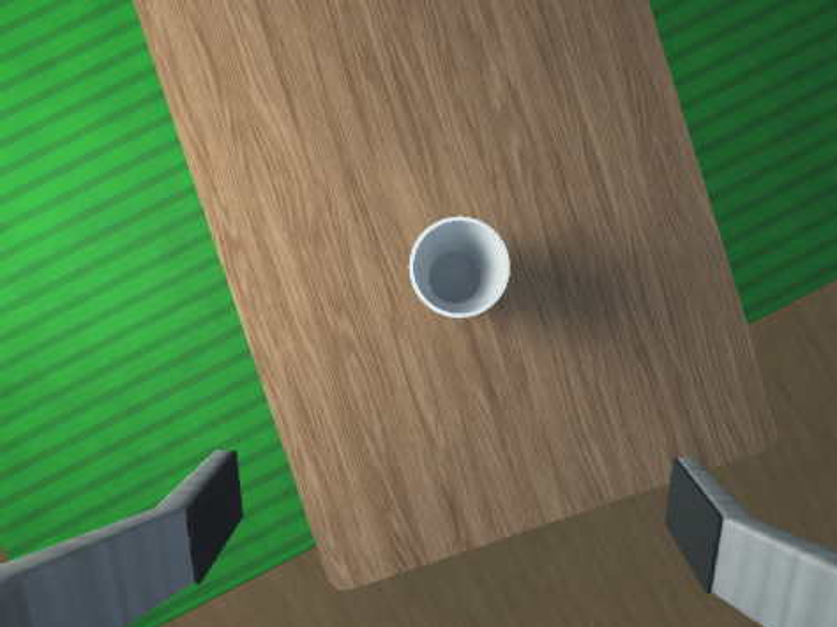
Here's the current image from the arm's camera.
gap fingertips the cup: 39 centimeters
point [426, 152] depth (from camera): 52 centimeters
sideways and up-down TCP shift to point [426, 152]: 3 centimeters to the left and 10 centimeters up
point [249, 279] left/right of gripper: left
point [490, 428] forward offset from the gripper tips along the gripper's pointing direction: 36 centimeters
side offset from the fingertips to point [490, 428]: 3 centimeters to the right
